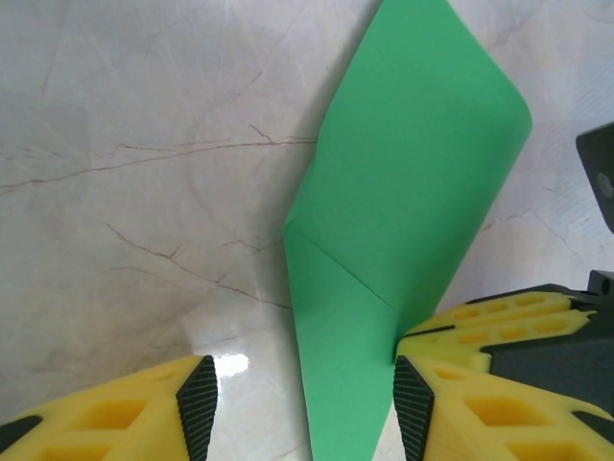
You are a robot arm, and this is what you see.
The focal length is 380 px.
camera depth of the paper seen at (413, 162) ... 5.3 in
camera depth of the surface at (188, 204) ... 3.6 in
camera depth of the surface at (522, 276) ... 8.4 in
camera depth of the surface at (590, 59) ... 8.6 in
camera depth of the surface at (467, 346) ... 4.8 in
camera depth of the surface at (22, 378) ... 3.0 in
